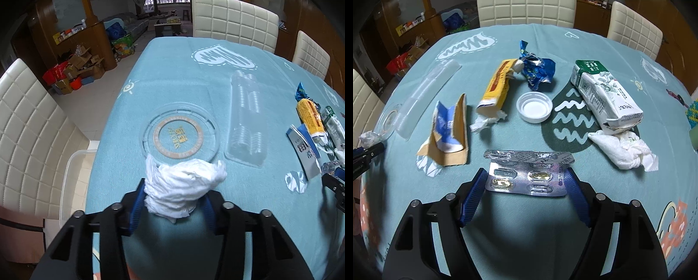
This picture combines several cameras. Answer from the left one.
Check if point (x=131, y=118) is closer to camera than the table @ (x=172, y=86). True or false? true
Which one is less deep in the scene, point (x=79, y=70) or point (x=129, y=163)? point (x=129, y=163)
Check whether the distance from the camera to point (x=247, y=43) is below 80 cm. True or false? true
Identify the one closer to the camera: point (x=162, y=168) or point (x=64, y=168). point (x=162, y=168)
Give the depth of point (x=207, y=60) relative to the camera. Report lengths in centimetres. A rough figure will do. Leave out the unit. 25
